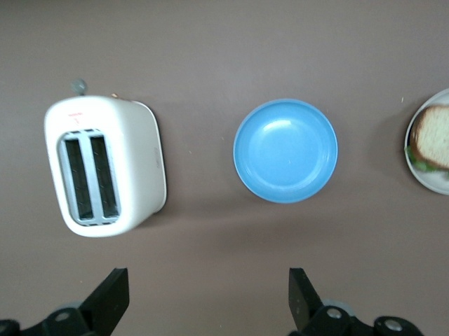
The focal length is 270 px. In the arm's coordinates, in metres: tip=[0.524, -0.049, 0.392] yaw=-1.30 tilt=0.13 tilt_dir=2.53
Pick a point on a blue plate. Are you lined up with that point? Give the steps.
Blue plate: at (285, 147)
Spot straight below the gripper: (241, 169)
Offset right in the picture ≈ 0.088 m
Offset up in the picture ≈ 0.042 m
Picture right, in the arm's axes = (cos(yaw), sin(yaw)) = (cos(-1.30), sin(-1.30)) = (0.267, -0.964)
Picture up, in the arm's axes = (-sin(yaw), cos(yaw)) = (0.964, 0.267)
Move = offset right * picture right + offset up * picture up = 0.088 * (0.267, -0.964) + 0.042 * (0.964, 0.267) = (0.064, -0.074) m
Target = tip + move = (0.524, -0.049) + (0.064, -0.074) = (0.588, -0.123) m
Distance to move = sqrt(0.064^2 + (-0.074)^2) = 0.098 m
Lined up (within 0.02 m)? 0.098 >= 0.02, so no
